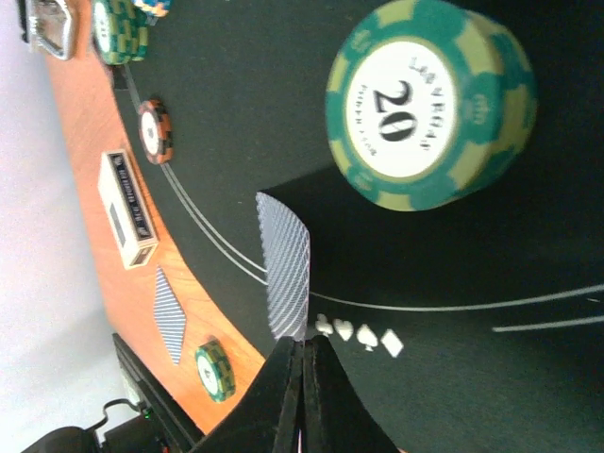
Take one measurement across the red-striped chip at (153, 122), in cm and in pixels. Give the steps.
Real span ≈ 3.9 cm
Edge pixels: (152, 99), (157, 163)
Span in pixels = √((157 - 152)² + (163 - 99)²) = 64 px
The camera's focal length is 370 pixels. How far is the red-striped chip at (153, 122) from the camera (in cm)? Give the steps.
Depth = focal length × real span / span in pixels = 370 × 3.9 / 64 = 22.5 cm
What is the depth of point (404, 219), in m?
0.102
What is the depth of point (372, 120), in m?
0.076
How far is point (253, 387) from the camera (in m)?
0.067
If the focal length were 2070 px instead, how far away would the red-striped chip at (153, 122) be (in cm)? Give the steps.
Depth = focal length × real span / span in pixels = 2070 × 3.9 / 64 = 126.1 cm
